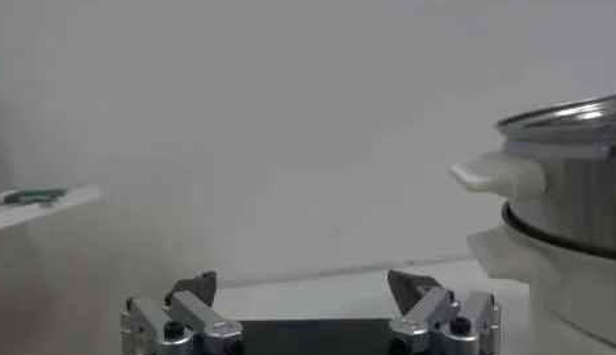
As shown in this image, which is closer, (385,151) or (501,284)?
(501,284)

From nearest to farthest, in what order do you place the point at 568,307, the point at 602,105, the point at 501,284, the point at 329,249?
1. the point at 568,307
2. the point at 602,105
3. the point at 501,284
4. the point at 329,249

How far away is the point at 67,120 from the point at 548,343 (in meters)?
0.731

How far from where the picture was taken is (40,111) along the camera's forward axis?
0.707m

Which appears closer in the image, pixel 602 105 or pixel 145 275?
pixel 602 105

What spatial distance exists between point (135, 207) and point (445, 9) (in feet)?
1.889

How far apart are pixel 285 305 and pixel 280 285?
78 millimetres

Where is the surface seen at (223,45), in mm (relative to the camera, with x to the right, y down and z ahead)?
(-131, -204, 662)

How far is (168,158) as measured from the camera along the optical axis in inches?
27.56

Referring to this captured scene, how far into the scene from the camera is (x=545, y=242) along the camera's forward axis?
0.275 meters

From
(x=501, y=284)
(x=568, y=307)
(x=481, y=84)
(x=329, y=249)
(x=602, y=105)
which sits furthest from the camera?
(x=329, y=249)

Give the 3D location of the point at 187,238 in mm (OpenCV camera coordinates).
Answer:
(-205, 103, 720)

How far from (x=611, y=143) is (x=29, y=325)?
3.031ft

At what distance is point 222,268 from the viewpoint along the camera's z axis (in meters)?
0.722

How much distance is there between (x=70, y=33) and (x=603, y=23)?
31.25 inches

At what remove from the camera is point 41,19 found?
2.236 feet

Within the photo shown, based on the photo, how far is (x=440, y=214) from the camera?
67.1 cm

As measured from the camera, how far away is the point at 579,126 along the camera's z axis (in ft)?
0.785

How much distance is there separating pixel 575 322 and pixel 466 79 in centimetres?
43.4

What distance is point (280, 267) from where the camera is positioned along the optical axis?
711 millimetres

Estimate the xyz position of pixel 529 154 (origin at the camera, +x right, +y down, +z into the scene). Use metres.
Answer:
(0.138, -0.014, 0.277)

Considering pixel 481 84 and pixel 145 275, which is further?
pixel 145 275

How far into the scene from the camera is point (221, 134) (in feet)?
2.248
